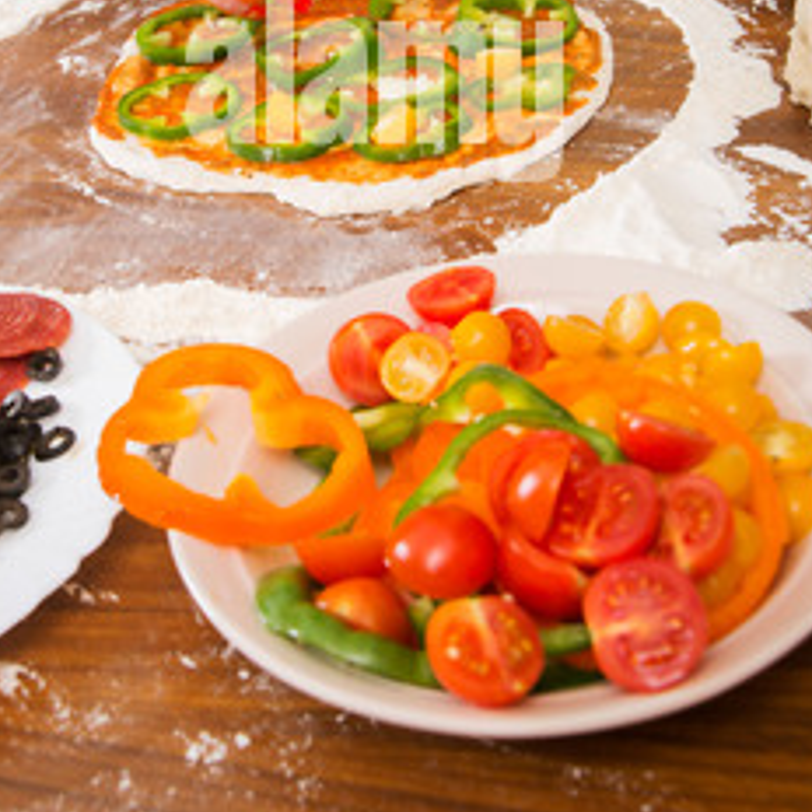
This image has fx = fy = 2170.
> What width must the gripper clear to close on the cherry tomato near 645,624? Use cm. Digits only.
4
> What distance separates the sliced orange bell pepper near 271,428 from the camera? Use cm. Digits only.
84
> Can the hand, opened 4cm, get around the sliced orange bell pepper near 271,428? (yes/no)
No
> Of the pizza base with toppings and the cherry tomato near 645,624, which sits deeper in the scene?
pizza base with toppings
